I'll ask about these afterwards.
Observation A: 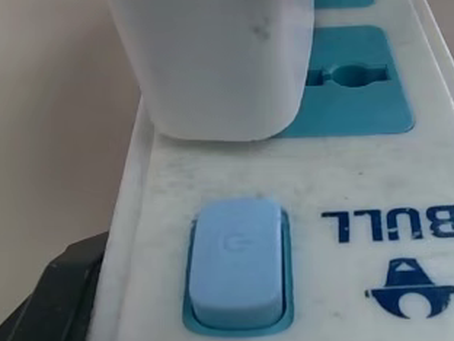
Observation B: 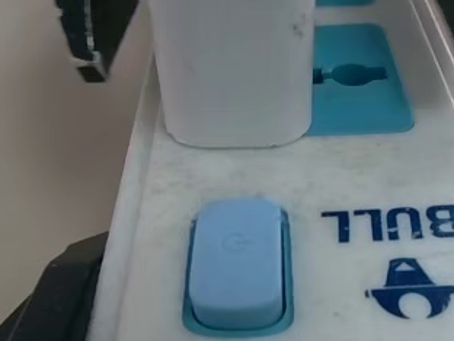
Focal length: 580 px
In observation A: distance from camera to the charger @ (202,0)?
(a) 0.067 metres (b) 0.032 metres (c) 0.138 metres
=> a
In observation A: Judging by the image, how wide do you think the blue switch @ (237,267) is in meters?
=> 0.012 metres.
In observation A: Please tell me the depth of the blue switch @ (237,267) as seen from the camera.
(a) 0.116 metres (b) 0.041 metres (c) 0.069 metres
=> c
